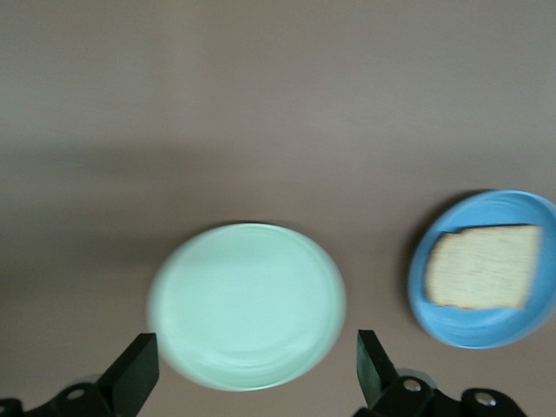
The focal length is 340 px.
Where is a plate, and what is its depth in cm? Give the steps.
Location: (246, 310)
Edges: (148, 307), (344, 307)
Span in pixels = 344 - 148 = 196 px
Real span ≈ 22.1 cm
Distance from the camera = focal length · real span / span in pixels = 340 · 22.1 / 196 = 38.3 cm
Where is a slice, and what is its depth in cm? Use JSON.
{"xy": [481, 267], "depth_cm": 39.6}
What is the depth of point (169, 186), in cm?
34.7
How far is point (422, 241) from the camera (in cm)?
39.3
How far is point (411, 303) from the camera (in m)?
0.414
